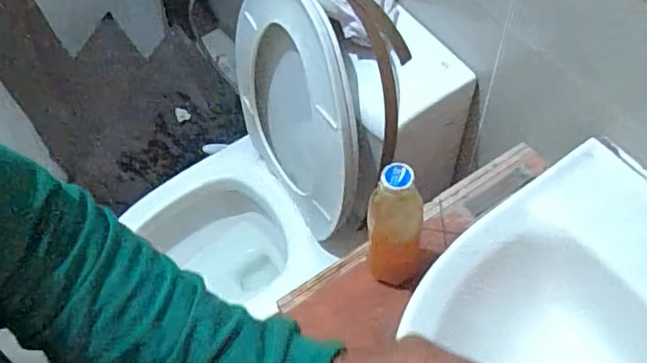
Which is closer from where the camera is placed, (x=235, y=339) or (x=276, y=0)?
(x=235, y=339)

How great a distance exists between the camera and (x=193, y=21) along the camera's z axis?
159.5 cm

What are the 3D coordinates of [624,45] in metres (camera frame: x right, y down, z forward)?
(0.394, -0.178, 0.742)

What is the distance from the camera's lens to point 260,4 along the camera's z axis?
82.7 cm

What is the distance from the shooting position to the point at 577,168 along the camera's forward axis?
59.6 centimetres

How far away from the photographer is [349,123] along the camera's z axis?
863 millimetres

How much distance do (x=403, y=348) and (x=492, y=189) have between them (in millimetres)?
396

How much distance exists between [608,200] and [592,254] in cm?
5.8

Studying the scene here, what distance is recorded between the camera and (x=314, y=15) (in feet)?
2.481

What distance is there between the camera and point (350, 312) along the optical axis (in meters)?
0.659

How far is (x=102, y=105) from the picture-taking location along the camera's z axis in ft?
4.001

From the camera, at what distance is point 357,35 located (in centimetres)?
75.3

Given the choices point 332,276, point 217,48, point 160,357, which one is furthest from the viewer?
point 217,48

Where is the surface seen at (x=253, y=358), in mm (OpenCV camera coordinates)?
(-45, 114, 365)

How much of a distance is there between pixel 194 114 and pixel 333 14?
745 mm

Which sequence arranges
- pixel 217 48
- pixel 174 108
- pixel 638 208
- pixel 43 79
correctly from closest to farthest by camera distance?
1. pixel 638 208
2. pixel 43 79
3. pixel 174 108
4. pixel 217 48

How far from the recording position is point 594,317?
0.596 meters

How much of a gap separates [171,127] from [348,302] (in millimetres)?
854

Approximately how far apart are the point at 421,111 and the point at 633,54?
291 mm

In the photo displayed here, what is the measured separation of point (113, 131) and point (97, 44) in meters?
0.189

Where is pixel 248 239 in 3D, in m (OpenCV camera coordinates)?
(-0.175, 0.135, 1.320)

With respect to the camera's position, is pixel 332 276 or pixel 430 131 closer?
pixel 332 276

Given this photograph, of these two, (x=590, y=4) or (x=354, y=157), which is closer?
(x=590, y=4)
